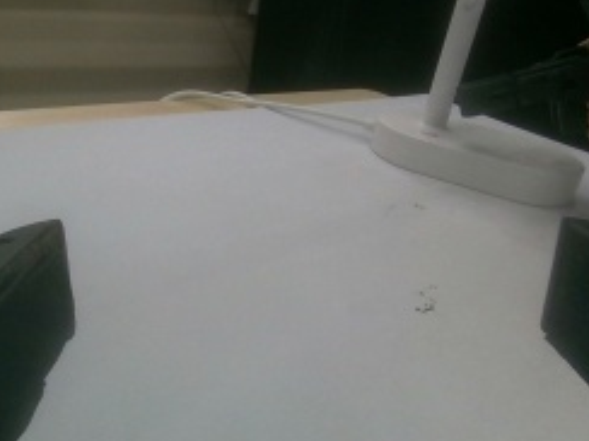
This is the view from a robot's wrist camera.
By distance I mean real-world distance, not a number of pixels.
- direct distance the point at [370, 372]–the point at [170, 13]: 163 centimetres.
- measured depth of the point at [100, 34]: 149 centimetres.
- the point at [276, 32] / the point at [100, 34] distance: 52 centimetres.
